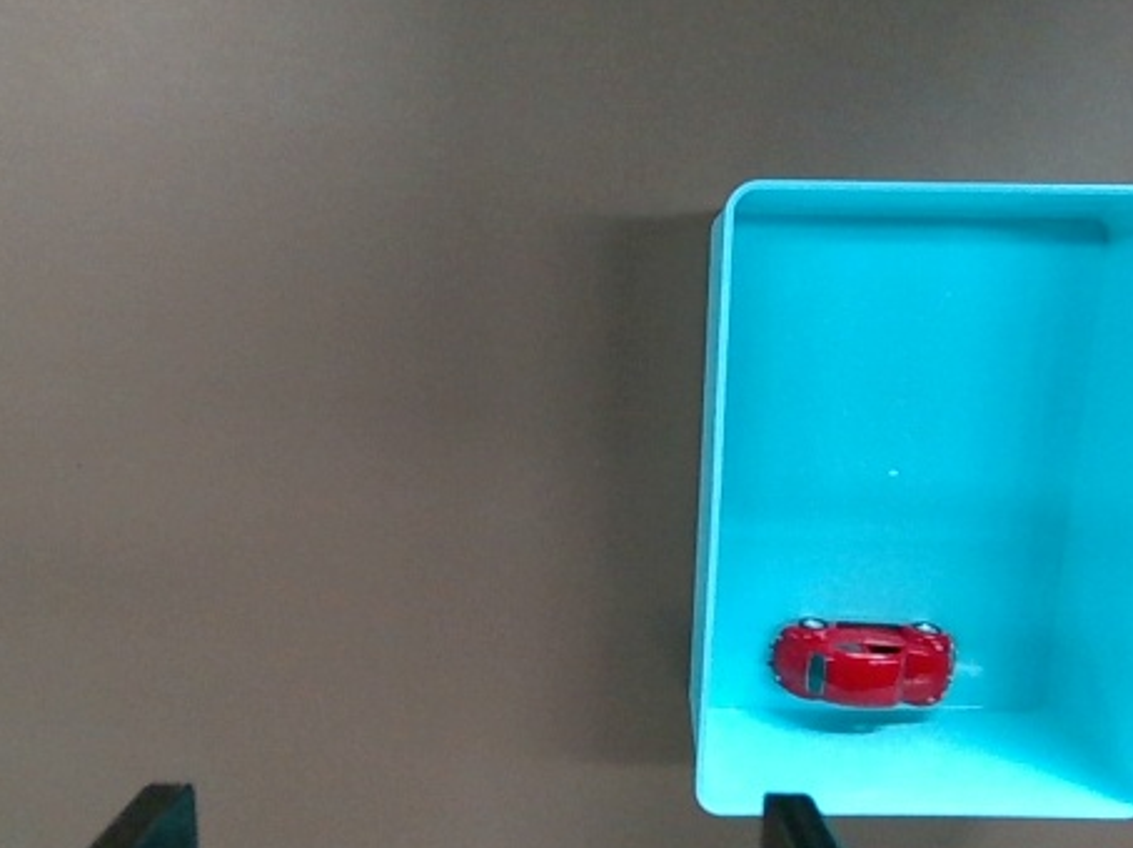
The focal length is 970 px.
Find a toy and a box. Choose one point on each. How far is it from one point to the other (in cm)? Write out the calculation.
Toy: pixel (857, 664), depth ≈ 53.7 cm
Box: pixel (969, 377), depth ≈ 55.0 cm
Difference across the image ≈ 17.5 cm
Depth difference = 55.0 - 53.7 = 1.3 cm
Distance = sqrt(difference across the image^2 + depth difference^2) = sqrt(17.5^2 + 1.3^2) = 17.5 cm
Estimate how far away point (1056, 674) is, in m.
0.580
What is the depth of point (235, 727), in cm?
59.1
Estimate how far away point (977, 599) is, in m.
0.579
